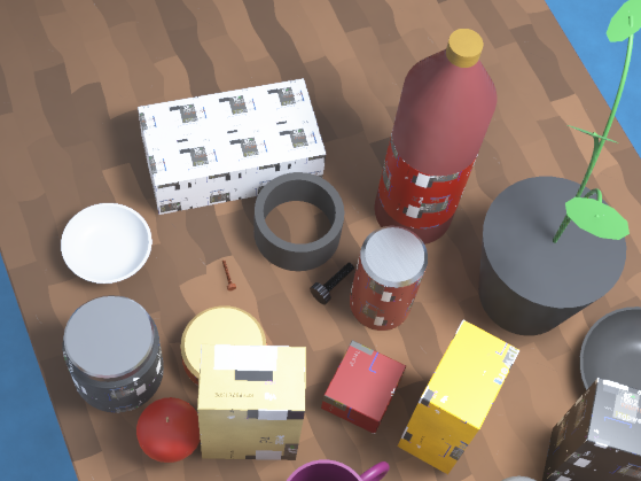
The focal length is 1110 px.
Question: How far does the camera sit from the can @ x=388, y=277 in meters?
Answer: 1.061

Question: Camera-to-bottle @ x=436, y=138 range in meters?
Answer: 1.017

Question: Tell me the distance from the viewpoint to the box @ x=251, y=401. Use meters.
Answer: 0.957

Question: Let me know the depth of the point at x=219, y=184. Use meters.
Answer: 1.182

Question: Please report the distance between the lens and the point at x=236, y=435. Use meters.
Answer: 1.024

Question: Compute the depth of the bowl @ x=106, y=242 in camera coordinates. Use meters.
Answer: 1.186

